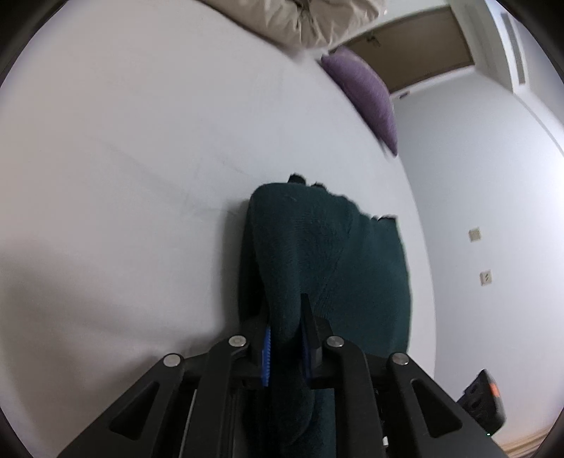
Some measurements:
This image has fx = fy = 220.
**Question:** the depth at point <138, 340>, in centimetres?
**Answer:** Its depth is about 7.0 centimetres.

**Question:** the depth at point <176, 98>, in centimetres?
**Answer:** It's about 11.1 centimetres away.

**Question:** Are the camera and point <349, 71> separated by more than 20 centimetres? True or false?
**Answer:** true

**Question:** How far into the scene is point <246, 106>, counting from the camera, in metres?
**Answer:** The camera is 0.163 metres from point <246, 106>.

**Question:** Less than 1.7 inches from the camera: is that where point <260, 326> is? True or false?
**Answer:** false

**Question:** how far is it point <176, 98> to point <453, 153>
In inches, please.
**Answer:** It's about 85.0 inches.

